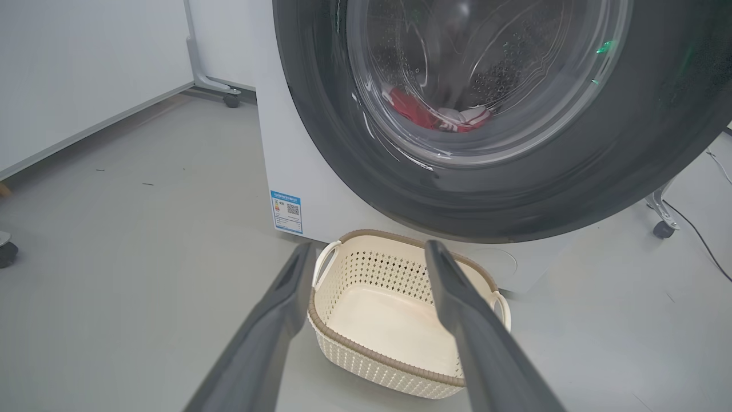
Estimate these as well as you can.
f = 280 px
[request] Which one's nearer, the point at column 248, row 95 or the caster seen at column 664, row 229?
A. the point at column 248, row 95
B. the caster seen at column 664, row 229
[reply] B
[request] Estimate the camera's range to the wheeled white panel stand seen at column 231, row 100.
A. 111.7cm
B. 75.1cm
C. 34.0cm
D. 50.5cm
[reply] A
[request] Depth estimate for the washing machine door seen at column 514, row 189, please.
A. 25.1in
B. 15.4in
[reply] B
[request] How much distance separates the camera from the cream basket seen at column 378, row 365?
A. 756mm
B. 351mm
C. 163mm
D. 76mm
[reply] B
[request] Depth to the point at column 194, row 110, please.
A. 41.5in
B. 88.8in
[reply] A
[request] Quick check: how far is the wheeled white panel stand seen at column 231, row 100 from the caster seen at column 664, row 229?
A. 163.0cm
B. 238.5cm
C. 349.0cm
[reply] A
